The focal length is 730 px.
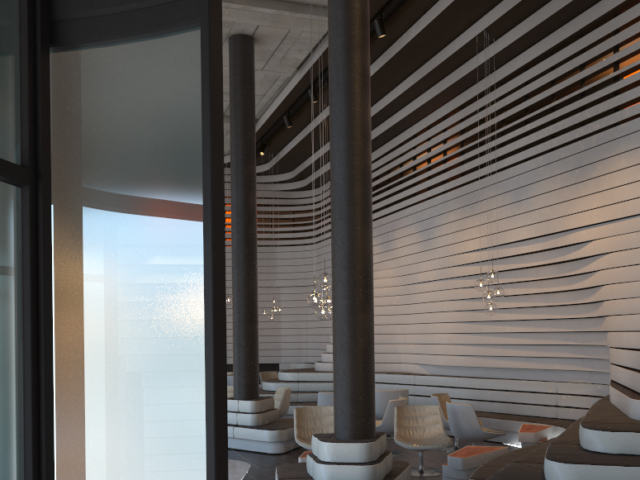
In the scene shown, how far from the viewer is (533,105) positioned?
10.1 meters

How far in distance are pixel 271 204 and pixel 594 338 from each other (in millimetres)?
11321

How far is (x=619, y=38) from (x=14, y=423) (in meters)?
8.31

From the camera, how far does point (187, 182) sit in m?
1.81

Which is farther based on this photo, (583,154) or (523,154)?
(523,154)

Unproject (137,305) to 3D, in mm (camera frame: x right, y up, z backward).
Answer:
(-458, -165, -1835)

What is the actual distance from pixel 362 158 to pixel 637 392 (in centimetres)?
323

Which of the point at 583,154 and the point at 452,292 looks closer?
the point at 583,154

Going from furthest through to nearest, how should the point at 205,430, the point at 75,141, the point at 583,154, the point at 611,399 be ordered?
1. the point at 583,154
2. the point at 611,399
3. the point at 75,141
4. the point at 205,430

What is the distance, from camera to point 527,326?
10395mm

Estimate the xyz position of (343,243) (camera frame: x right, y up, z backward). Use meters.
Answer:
(0.21, -0.03, -6.43)

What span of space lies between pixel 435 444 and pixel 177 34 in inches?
274

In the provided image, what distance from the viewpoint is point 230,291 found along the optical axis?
18.8m

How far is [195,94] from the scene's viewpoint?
1830mm

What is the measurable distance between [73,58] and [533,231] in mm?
8446

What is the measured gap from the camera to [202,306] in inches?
69.2

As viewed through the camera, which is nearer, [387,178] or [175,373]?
[175,373]

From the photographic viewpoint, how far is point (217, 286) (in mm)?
1734

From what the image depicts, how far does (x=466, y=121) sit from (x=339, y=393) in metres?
6.61

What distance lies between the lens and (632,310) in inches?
302

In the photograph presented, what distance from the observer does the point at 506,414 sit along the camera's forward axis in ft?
35.5

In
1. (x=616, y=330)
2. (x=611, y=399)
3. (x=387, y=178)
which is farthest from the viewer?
(x=387, y=178)

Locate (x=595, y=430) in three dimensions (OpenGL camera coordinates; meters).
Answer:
(2.02, -1.39, -5.17)
